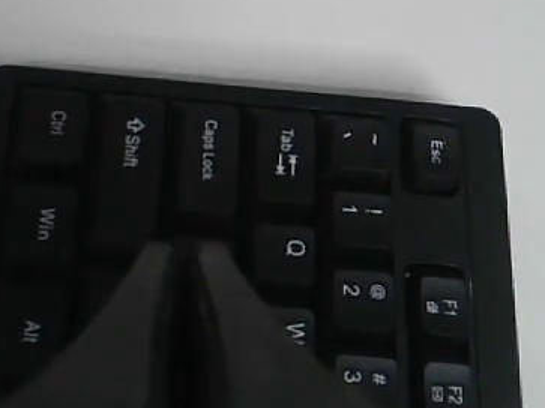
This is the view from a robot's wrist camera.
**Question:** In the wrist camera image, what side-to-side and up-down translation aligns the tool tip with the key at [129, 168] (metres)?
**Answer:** left by 0.011 metres and up by 0.002 metres

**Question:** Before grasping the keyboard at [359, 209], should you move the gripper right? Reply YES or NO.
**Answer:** YES

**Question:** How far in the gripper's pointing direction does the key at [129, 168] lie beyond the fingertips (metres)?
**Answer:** about 0.062 metres

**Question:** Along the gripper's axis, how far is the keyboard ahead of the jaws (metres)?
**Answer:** about 0.060 metres

